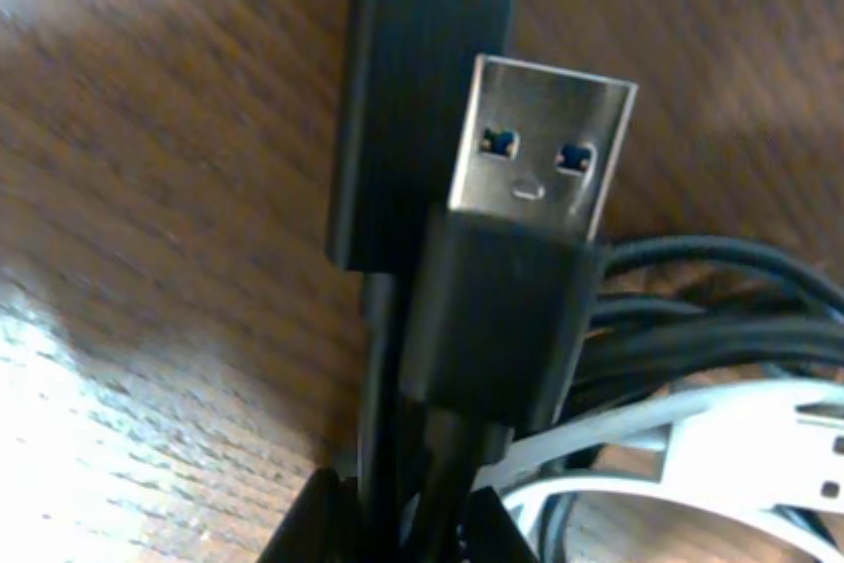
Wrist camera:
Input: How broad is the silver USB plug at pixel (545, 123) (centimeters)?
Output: Approximately 1.3 cm.
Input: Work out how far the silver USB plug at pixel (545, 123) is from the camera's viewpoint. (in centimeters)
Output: 5.5 cm, roughly.
